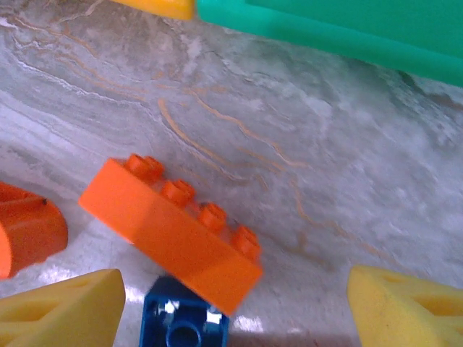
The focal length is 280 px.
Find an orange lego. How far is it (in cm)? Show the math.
Position in the image: (153, 211)
Opposite edges: (101, 170), (254, 284)
Span in pixels = √((254 − 101)² + (284 − 170)²) = 191 px
Physical span ≈ 6.4 cm
Depth = focal length × physical span ÷ span in pixels = 280 × 6.4 ÷ 191 = 9.4 cm
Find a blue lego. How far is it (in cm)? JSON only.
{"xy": [179, 319], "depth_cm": 10.6}
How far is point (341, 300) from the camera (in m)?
0.124
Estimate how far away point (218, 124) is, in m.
0.123
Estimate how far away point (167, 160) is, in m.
0.124
